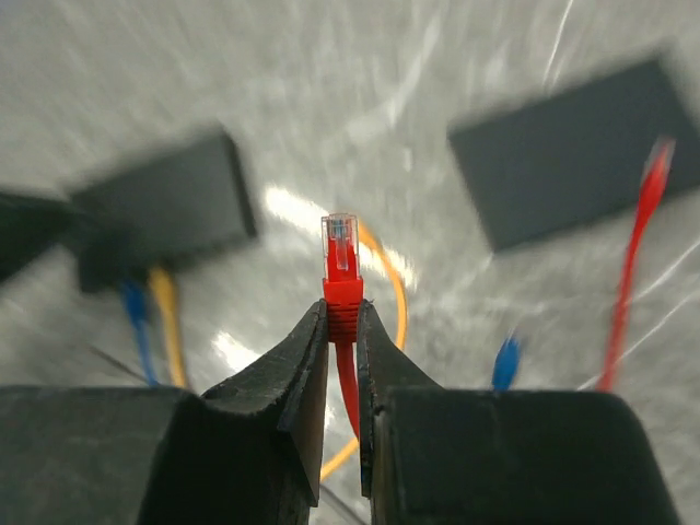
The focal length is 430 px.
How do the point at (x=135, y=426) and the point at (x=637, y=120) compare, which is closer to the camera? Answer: point at (x=135, y=426)
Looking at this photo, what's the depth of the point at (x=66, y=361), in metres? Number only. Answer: 0.378
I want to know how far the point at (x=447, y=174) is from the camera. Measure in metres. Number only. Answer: 0.341
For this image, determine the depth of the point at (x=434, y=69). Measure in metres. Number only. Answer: 0.360
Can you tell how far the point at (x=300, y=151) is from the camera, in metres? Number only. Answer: 0.370
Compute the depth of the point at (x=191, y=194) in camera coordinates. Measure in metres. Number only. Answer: 0.354
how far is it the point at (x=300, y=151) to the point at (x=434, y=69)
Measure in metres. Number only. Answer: 0.133
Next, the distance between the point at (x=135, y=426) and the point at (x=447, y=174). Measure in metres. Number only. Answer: 0.331
